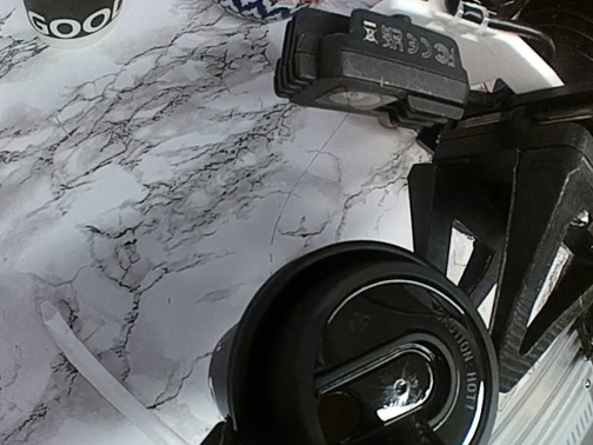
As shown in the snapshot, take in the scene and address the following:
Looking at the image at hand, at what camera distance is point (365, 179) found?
27.1cm

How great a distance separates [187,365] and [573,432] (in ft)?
1.23

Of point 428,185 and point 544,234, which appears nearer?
point 544,234

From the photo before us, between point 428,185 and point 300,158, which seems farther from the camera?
point 300,158

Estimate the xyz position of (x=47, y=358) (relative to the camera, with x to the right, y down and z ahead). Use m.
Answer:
(-0.126, 0.067, 0.166)

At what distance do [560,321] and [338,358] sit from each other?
87mm

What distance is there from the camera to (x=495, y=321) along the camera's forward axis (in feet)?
0.37

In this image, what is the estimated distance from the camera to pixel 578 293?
11.8 cm

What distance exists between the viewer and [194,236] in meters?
0.21

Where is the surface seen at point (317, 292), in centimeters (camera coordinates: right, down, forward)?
(0.5, 1.8, 10.2)

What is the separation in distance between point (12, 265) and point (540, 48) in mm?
264

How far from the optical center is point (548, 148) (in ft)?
0.35

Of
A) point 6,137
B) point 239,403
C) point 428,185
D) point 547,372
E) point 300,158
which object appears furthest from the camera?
point 547,372

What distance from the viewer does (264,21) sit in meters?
0.28

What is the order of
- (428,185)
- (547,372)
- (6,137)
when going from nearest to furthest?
(428,185) < (6,137) < (547,372)

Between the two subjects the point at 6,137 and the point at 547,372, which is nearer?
the point at 6,137

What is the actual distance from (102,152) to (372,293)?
177mm

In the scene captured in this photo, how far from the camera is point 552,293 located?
126 millimetres

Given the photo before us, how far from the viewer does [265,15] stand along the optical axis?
0.24m

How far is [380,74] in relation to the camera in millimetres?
96

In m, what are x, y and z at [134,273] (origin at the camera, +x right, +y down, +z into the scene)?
(-0.085, 0.026, 0.196)

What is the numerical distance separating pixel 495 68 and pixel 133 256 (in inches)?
7.47

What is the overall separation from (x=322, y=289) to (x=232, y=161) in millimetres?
151
